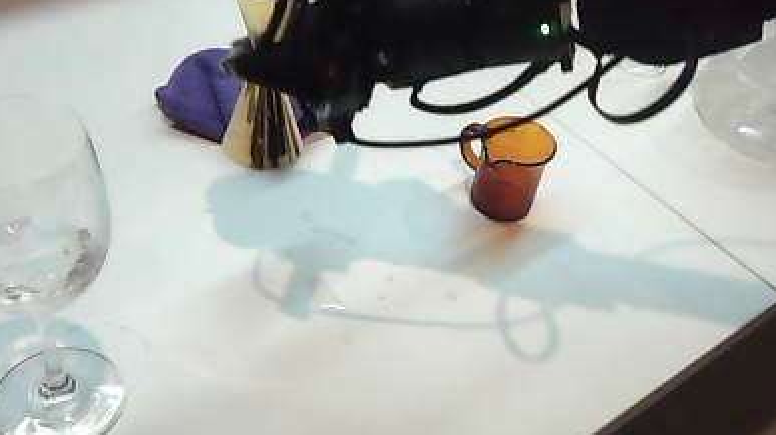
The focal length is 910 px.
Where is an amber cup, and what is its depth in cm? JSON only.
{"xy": [508, 165], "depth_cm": 66.7}
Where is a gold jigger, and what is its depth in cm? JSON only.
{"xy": [263, 137], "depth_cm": 58.6}
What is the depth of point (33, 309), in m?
0.45
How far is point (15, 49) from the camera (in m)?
0.79
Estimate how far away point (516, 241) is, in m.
0.70
